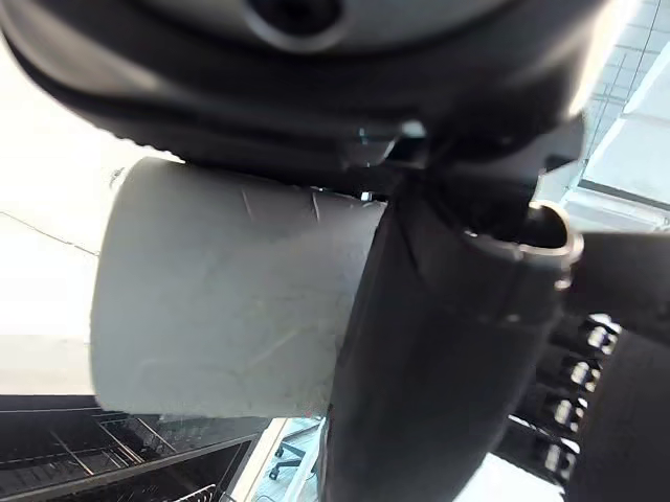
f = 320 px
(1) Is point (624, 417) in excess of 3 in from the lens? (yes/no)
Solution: Yes.
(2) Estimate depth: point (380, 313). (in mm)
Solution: The depth is 63 mm.
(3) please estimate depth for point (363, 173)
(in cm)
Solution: Somewhere near 6.4 cm.
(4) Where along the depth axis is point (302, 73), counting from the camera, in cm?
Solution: Point (302, 73) sits about 4.8 cm away.
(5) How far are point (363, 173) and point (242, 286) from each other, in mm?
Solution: Just about 37 mm.
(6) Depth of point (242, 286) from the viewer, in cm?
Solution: Its depth is about 7.2 cm.
